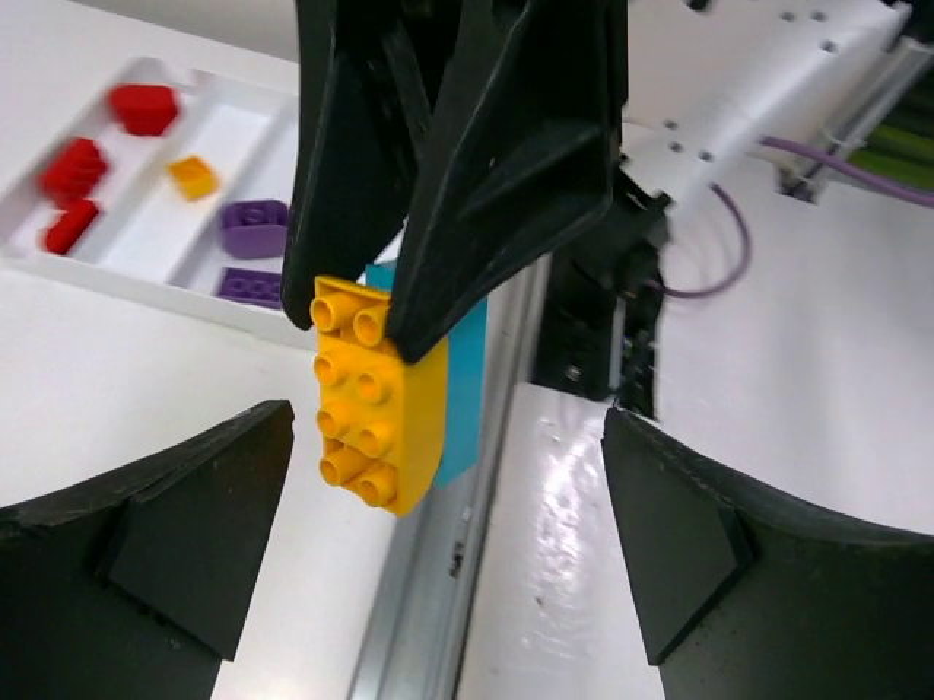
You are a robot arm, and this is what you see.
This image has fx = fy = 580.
Query: Figure out whether the yellow brick located at (381, 416) lies left or right of the hand.
Result: left
Query: Work out how far left or right the purple brick located at (254, 226) is from the claw.
Result: 17.5 cm left
Query: Compute the distance along the gripper's forward axis from the finger tips to the purple brick located at (254, 226).
Result: approximately 30.4 cm
